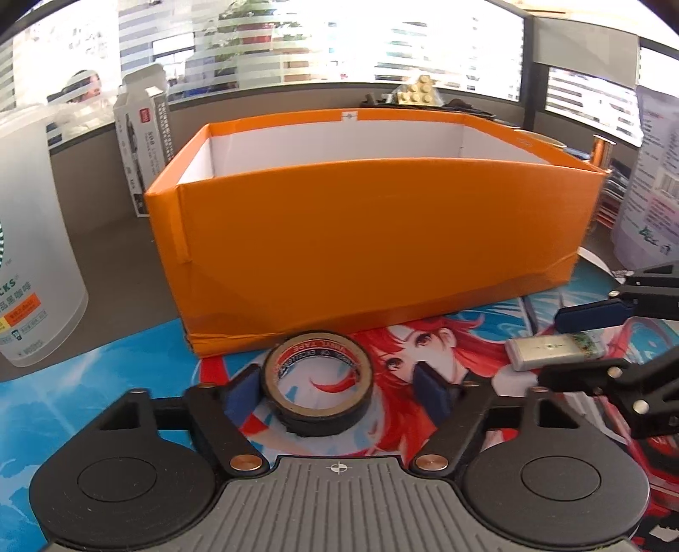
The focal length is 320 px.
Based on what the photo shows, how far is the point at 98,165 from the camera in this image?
290 millimetres

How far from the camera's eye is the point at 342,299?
165 millimetres

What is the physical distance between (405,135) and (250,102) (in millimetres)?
202

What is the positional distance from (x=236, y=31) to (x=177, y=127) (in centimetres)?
14.6

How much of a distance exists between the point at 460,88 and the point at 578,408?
52.7 centimetres

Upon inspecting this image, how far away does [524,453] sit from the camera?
2.13 inches

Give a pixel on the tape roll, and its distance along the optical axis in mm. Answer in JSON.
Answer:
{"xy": [317, 385], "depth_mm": 161}

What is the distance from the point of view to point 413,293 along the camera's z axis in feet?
0.572

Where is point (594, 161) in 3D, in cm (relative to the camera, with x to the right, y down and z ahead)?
(30.8, -16.0, 26.7)

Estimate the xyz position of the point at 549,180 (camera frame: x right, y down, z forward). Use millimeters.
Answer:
(122, -66, 147)

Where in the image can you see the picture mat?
[127, 382]

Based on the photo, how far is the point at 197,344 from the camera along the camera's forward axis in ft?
0.537

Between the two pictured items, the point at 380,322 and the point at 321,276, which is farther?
the point at 380,322

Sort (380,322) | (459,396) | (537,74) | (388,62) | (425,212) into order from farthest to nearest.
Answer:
(537,74) → (388,62) → (380,322) → (425,212) → (459,396)

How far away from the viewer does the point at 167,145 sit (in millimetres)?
278

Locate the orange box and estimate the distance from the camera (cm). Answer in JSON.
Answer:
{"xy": [374, 251], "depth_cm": 15.0}

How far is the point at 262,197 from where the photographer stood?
0.399 feet

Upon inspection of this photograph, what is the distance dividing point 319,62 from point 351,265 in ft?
1.173

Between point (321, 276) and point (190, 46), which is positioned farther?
point (190, 46)

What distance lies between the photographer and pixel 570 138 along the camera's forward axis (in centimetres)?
44.4
